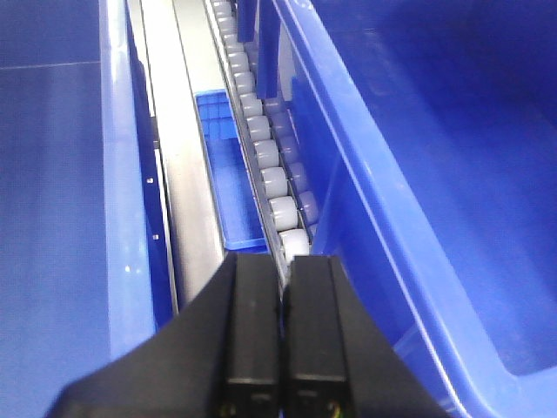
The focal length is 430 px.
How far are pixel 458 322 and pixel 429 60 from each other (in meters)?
0.454

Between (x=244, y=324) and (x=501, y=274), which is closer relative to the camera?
(x=244, y=324)

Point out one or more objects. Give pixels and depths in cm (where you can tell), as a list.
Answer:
- steel rail (178,173): 40.2 cm
- small blue tray (229,173)

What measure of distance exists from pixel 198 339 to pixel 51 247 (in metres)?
0.314

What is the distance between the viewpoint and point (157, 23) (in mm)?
537

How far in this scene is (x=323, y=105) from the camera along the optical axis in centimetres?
23.4

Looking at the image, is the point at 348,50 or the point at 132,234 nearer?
the point at 132,234

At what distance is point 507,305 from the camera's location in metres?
0.342

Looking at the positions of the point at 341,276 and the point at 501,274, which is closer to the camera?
the point at 341,276

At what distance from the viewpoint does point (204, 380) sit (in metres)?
0.066

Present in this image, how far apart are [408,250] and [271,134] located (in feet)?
1.092

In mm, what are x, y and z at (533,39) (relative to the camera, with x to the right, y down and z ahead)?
(293, -166, 477)

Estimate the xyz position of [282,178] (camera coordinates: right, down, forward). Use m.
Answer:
(0.015, -0.012, 0.450)

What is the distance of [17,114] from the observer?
42.6 centimetres

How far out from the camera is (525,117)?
1.558 ft

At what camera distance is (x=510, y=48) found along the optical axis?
0.513 m

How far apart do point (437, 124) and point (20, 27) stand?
0.435 meters

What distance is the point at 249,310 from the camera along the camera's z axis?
92mm
